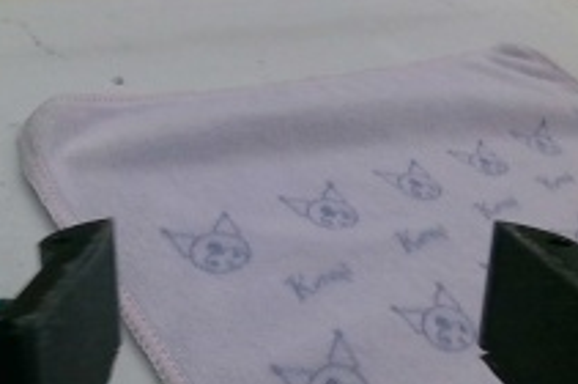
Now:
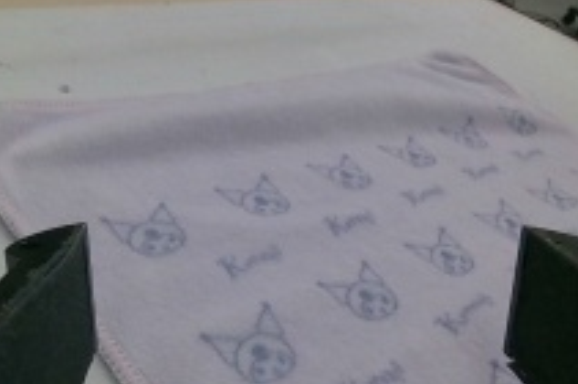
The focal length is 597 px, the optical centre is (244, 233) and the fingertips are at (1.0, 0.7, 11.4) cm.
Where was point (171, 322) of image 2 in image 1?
[239, 350]
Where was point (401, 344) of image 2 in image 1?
[482, 380]
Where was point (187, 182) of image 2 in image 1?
[250, 189]
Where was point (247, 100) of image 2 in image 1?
[309, 96]
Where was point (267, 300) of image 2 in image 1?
[338, 326]
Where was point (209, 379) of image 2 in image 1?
out of view
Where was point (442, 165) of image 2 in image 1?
[515, 174]
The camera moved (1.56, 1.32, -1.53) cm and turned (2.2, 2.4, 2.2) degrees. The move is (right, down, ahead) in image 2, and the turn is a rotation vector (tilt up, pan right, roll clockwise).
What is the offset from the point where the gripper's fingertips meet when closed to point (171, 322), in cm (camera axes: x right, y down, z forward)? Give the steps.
In image 1: (239, 350)
Lens distortion: small
Without the rotation = (239, 350) rotated by (-2.2, -2.4, -2.2) degrees = (219, 375)
Parallax in y = 375 − 322 = 53 px
Pixels from centre = 375 − 233 = 142 px
Depth = (focal length × move down − pixels from centre × move ahead) / parallax = (597 × 1.32 − 142 × (-1.53)) / 53 = (788.04 − (-217.26)) / 53 = 1005.3 / 53 = 19.0 cm
Right of the camera = (x − centre x) × depth / focal length = (171 − 244) × 19.0 / 597 = -2.3 cm
Down from the camera = (y − centre y) × depth / focal length = (322 − 233) × 19.0 / 597 = 2.8 cm
From the fingertips = (right, down, depth) − fingertips = (-2.3, 2.8, 19.0) − (1.0, 0.7, 11.4) = (-3.3, 2.1, 7.6) cm
Between the fingers? no
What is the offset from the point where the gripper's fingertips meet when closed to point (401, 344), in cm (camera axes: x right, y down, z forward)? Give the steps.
In image 1: (482, 380)
Lens distortion: small
Without the rotation = (482, 380) rotated by (-2.2, -2.4, -2.2) degrees = (461, 393)
Parallax in x = 461 − 401 = 60 px
Pixels from centre = 461 − 244 = 217 px
Depth = (focal length × move right − pixels from centre × move ahead) / parallax = (597 × 1.56 − 217 × (-1.53)) / 60 = (931.32 − (-332.01)) / 60 = 1263.33 / 60 = 21.1 cm
Right of the camera = (x − centre x) × depth / focal length = (401 − 244) × 21.1 / 597 = 5.5 cm
Down from the camera = (y − centre y) × depth / focal length = (344 − 233) × 21.1 / 597 = 3.9 cm
From the fingertips = (right, down, depth) − fingertips = (5.5, 3.9, 21.1) − (1.0, 0.7, 11.4) = (4.5, 3.2, 9.7) cm
Between the fingers? no
